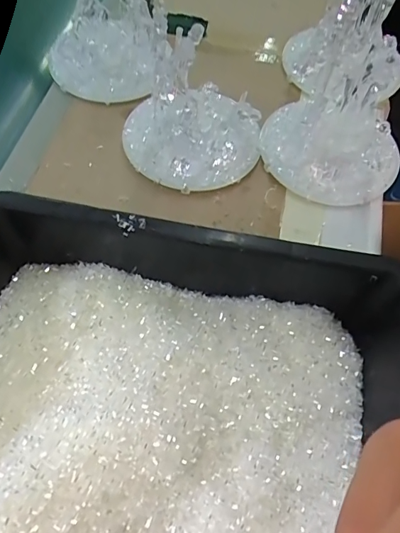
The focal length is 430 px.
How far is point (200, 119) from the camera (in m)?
0.331
